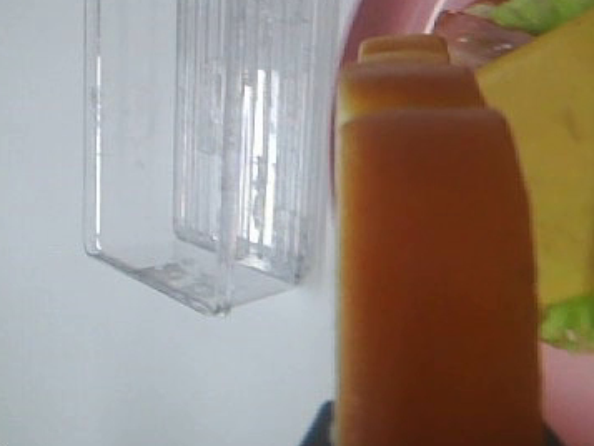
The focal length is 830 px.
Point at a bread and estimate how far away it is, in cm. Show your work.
Position in the image: (438, 431)
Endpoints: (338, 364), (538, 364)
Apparent size = 538 - 338 = 200 px
Actual size: about 1.8 cm
Depth = focal length * actual size / apparent size = 830 * 1.8 / 200 = 7.5 cm
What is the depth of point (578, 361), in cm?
29.5
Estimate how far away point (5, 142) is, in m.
0.66
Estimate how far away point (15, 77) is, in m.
0.64
